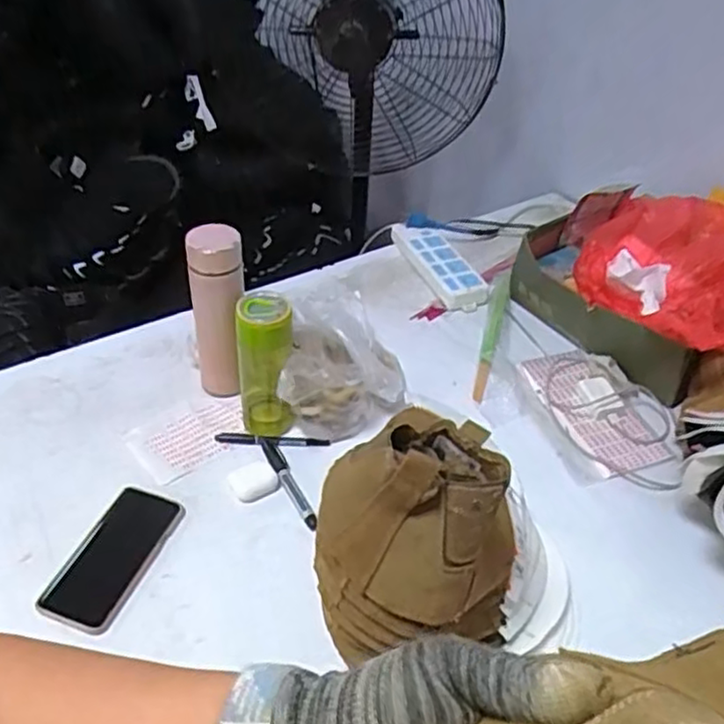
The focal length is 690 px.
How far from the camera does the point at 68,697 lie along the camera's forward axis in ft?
1.017

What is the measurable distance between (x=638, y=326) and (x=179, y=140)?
146.7 centimetres

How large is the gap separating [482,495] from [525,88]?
3.950 ft

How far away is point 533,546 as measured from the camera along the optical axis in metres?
0.725

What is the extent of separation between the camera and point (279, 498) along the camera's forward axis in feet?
2.691

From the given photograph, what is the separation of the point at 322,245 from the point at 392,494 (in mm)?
1599

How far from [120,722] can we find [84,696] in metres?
0.022

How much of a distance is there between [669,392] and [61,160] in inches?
59.85

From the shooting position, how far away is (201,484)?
0.833 metres

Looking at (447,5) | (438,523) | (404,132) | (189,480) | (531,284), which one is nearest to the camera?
(438,523)

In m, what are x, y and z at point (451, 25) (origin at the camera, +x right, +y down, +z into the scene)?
(0.172, -0.649, 1.333)

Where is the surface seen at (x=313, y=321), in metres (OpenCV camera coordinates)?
(-0.066, -0.056, 0.942)

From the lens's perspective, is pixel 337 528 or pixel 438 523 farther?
pixel 337 528

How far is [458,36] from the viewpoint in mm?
1356

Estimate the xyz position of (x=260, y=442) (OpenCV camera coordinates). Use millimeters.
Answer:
(-130, 103, 885)

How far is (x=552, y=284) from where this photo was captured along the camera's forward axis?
1.085m

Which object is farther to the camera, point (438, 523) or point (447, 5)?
point (447, 5)

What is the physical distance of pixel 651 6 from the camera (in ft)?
4.370

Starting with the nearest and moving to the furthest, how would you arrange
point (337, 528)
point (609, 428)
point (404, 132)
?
1. point (337, 528)
2. point (609, 428)
3. point (404, 132)

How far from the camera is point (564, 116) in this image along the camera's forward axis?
4.968ft

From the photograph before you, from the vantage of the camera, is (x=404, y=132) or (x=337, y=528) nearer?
(x=337, y=528)

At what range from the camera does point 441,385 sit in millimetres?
1003

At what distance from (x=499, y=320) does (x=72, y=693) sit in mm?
910
